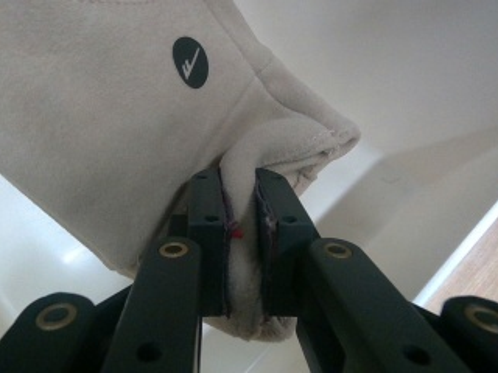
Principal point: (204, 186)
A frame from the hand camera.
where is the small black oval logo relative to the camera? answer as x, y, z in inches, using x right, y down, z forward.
(-0.2, -1.8, 4.6)
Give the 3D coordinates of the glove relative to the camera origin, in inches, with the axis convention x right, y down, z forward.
(-1.2, -1.1, 4.1)
